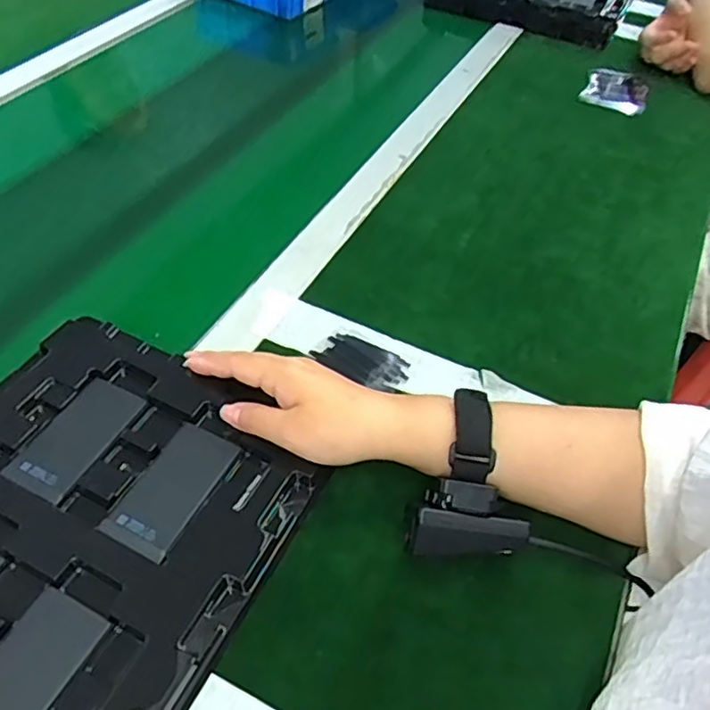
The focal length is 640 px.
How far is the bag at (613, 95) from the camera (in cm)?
88.0
